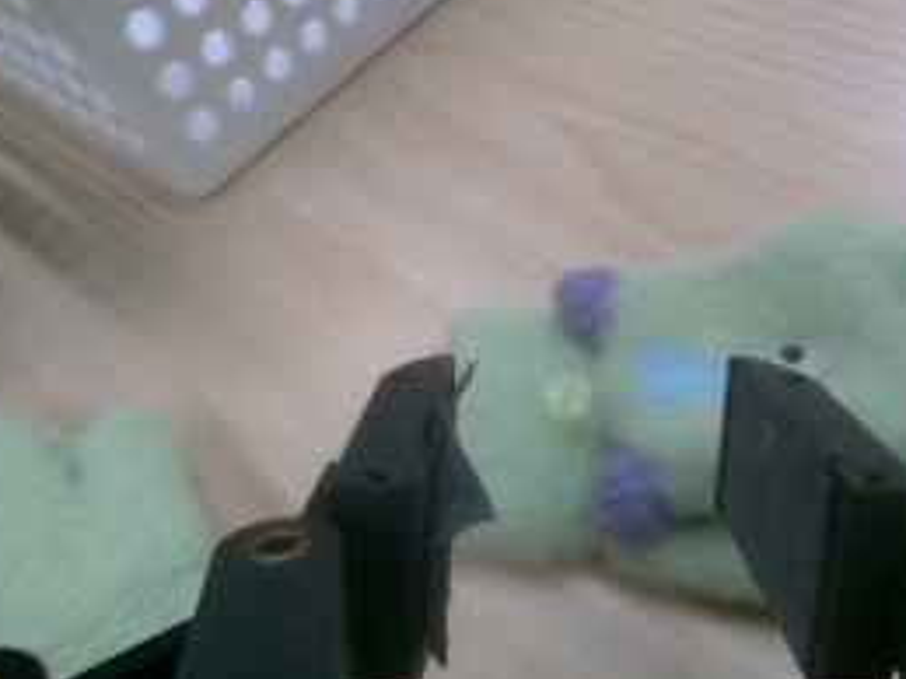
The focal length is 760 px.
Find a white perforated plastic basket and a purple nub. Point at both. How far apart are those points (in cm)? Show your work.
White perforated plastic basket: pixel (180, 40), depth ≈ 19.6 cm
Purple nub: pixel (631, 491), depth ≈ 13.9 cm
Offset across the image ≈ 15.2 cm
Depth offset = 19.6 - 13.9 = 5.7 cm
Total distance = √(offset across the image² + depth offset²) = √(15.2² + 5.7²) = 16.2 cm
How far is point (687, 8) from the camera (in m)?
0.245
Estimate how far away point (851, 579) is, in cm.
7.2
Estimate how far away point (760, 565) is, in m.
0.090
